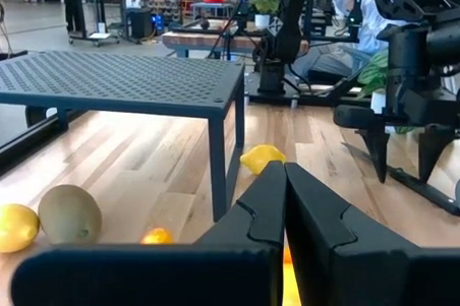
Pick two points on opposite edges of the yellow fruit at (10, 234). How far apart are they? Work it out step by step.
Physical span ≈ 4.7 cm
Edge pixels: (10, 204), (10, 251)
Span in the image = 251 − 204 = 47 px
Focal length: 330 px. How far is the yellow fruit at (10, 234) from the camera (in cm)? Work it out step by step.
Depth = focal length × physical span ÷ span in the image = 330 × 4.7 ÷ 47 = 33.0 cm
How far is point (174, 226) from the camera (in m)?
0.389
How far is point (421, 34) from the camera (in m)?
0.413
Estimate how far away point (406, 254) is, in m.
0.037
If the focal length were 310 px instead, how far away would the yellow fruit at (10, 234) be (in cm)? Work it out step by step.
Depth = focal length × physical span ÷ span in the image = 310 × 4.7 ÷ 47 = 31.0 cm
